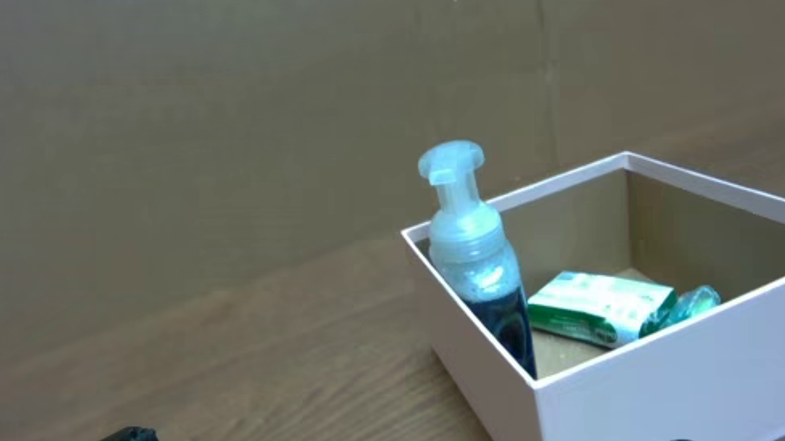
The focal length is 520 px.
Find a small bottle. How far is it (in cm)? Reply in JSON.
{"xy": [475, 263], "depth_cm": 28.3}
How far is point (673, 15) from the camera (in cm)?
62.4
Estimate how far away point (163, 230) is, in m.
0.56
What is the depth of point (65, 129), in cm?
49.5
